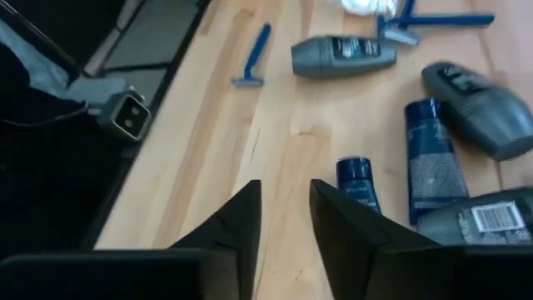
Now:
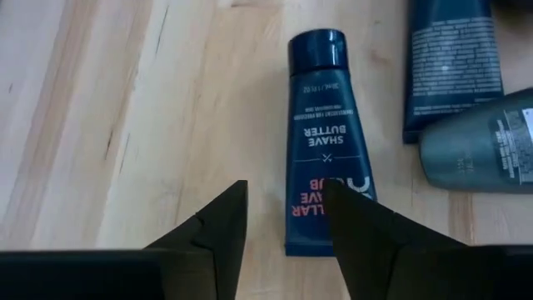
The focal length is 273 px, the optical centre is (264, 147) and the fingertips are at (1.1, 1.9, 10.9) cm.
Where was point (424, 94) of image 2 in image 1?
[420, 196]
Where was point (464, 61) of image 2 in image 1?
[441, 177]
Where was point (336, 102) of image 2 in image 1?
[365, 197]
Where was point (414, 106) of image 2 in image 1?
[414, 202]
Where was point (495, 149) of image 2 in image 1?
[459, 230]
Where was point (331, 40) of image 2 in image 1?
[362, 163]
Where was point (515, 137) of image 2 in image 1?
[468, 224]
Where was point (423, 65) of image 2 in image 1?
[417, 179]
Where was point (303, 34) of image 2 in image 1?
[345, 160]
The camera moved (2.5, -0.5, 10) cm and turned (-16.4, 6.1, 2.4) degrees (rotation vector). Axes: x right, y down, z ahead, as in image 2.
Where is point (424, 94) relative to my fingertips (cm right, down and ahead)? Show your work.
Same point in image 1: (420, 196)
Lens distortion: small
With the camera's turn undone = (420, 196) rotated by (16.4, -6.1, -2.4) degrees = (383, 111)
Parallax in x = 383 - 424 = -41 px
Pixels from centre = 383 - 264 = 119 px
Depth = (focal length * move right - pixels from centre * move ahead) / parallax = (273 * 2.5 - 119 * 10) / (-41) = (682.5 - 1190) / (-41) = -507.5 / (-41) = 12.4 cm
Right of the camera = (x - centre x) * depth / focal length = (424 - 264) * 12.4 / 273 = 7.3 cm
Down from the camera = (y - centre y) * depth / focal length = (94 - 147) * 12.4 / 273 = -2.4 cm
Offset = (right, down, depth) - fingertips = (7.3, -2.4, 12.4) - (1.1, 1.9, 10.9) = (6.2, -4.3, 1.5) cm
Would closing now pinch that exact spot? no
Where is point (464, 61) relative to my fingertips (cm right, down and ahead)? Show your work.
Same point in image 1: (441, 177)
Lens distortion: small
With the camera's turn undone = (441, 177) rotated by (16.4, -6.1, -2.4) degrees = (404, 92)
Parallax in x = 404 - 464 = -60 px
Pixels from centre = 404 - 264 = 140 px
Depth = (focal length * move right - pixels from centre * move ahead) / parallax = (273 * 2.5 - 140 * 10) / (-60) = (682.5 - 1400) / (-60) = -717.5 / (-60) = 12.0 cm
Right of the camera ≈ 9.0 cm
Down from the camera ≈ -3.9 cm
Offset = (right, down, depth) - fingertips = (9.0, -3.9, 12.0) - (1.1, 1.9, 10.9) = (7.9, -5.8, 1.1) cm
Would closing now pinch that exact spot? no
